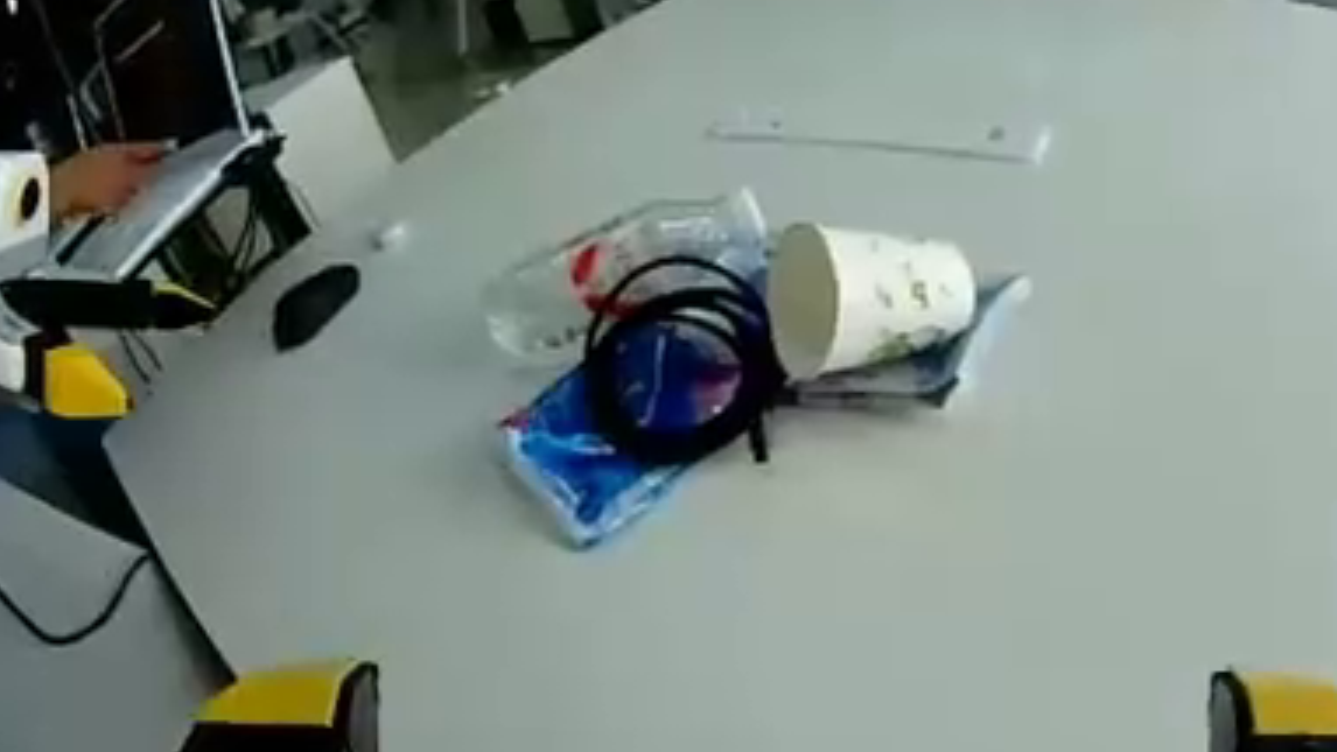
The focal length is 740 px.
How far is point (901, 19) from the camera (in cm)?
83.4
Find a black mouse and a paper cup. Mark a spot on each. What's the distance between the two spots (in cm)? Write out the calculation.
Black mouse: at (316, 299), depth: about 55.9 cm
Paper cup: at (862, 299), depth: about 31.4 cm
Offset across the image: about 44.3 cm
Depth offset = 55.9 - 31.4 = 24.5 cm
Straight-line distance = sqrt(offset across the image^2 + depth offset^2) = sqrt(44.3^2 + 24.5^2) = 50.6 cm
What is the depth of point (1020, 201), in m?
0.478
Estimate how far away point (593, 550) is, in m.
0.329
